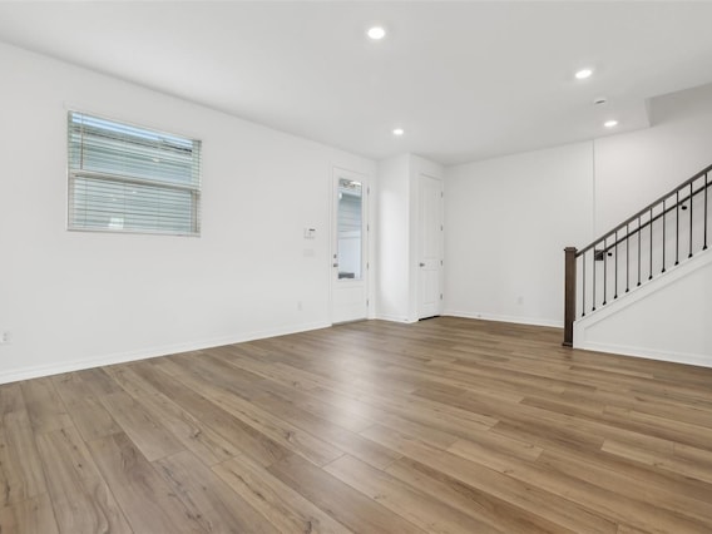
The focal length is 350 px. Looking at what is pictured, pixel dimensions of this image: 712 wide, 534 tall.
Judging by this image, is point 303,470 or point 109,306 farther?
point 109,306

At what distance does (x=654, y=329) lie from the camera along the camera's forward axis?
352 centimetres

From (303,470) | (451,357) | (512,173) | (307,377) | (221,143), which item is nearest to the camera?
(303,470)

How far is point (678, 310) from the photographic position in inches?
134

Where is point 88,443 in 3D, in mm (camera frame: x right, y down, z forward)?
(-1485, 982, 2049)

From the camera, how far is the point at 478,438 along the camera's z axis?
1.98 meters

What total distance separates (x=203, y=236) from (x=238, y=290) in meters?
0.78

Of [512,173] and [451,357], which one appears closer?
[451,357]

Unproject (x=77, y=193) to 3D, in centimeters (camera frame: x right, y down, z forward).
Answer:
(-255, -67, 338)

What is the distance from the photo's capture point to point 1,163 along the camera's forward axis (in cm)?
303

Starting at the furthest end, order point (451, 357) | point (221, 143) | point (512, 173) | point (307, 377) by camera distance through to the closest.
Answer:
point (512, 173) → point (221, 143) → point (451, 357) → point (307, 377)

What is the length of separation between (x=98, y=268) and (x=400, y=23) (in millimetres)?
3421

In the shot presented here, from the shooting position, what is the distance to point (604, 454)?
178 cm

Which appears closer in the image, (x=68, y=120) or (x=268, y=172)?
(x=68, y=120)

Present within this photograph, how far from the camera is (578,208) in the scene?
5114mm

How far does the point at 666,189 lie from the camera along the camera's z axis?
4.36 m

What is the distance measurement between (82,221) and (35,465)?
90.6 inches

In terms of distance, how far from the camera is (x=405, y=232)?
5831 mm

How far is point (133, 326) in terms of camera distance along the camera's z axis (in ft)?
12.1

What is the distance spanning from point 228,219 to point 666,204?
216 inches

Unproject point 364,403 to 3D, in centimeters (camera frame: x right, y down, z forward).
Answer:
(6, 97, 251)

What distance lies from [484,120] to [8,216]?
16.0 feet

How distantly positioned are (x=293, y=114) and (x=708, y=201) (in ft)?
16.6
